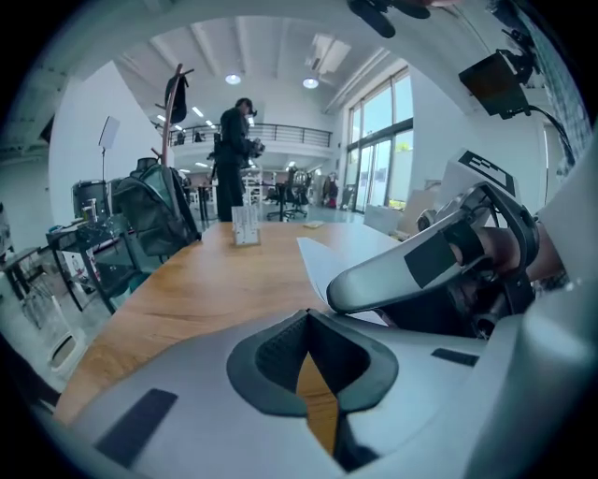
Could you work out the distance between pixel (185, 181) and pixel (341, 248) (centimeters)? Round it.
About 418 cm

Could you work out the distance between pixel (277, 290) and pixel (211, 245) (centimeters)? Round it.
About 36 cm

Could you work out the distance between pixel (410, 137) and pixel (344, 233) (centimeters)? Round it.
About 366 cm

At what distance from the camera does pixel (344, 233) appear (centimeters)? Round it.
About 75 cm

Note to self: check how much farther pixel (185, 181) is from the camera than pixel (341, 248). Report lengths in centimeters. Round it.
About 228 cm

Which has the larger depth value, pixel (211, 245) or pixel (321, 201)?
Pixel (321, 201)

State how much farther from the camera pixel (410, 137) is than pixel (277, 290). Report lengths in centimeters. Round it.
About 211 cm

